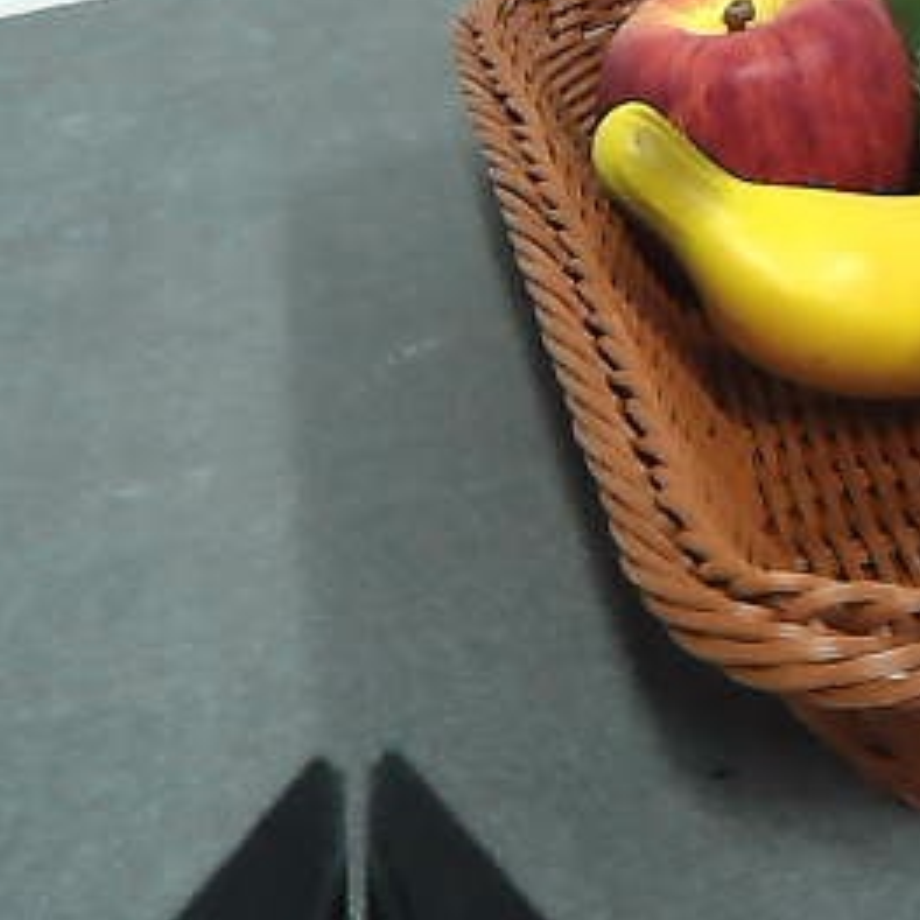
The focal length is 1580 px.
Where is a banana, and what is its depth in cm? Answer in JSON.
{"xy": [858, 295], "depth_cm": 29.5}
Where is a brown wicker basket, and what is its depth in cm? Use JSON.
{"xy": [757, 491], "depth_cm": 31.3}
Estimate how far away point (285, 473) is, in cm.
37.2
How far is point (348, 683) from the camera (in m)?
0.308
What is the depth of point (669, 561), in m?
0.225
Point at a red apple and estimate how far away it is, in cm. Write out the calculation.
Position in the image: (771, 54)
Endpoints: (606, 52), (912, 78)
Size in pixels = sqrt((912 - 606)^2 + (78 - 52)^2) = 307 px
Physical size ≈ 6.5 cm
Distance from the camera = focal length * physical size / size in pixels = 1580 * 6.5 / 307 = 33.5 cm
